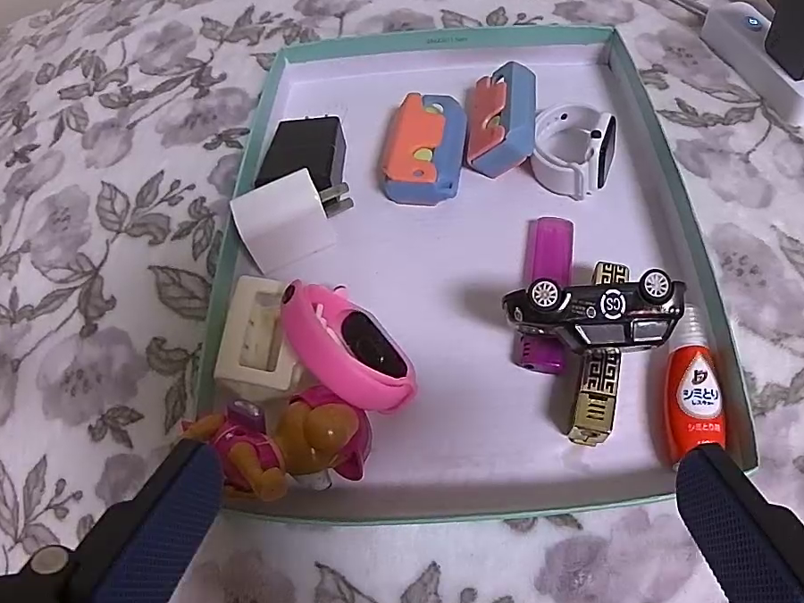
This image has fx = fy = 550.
- I'm trying to figure out the layout here. Is the shallow teal-rimmed tray near [668, 180] on the left or the right of the black charger near [299, 150] in the photo?
= right
- Would the white charger near [285, 220] be too wide for fingers opened to 2.1 cm?
= Yep
- When the white charger near [285, 220] is moved to the shallow teal-rimmed tray near [668, 180], does it go right or left in the photo?
= right
- Versus the black charger near [299, 150], is the white power strip further right or further left in the image?
= right
- To get the black charger near [299, 150] over to the red bottle, would it have to go right or left in the image?
= right
- To place the white charger near [285, 220] at the black toy car, which direction across the image would it travel, left or right?
= right
- Relative to where the white power strip is, is the red bottle farther from the lens or closer to it?
= closer
- Is it left or right that the purple lighter needs to move in order to be horizontally centred in the image?
= left
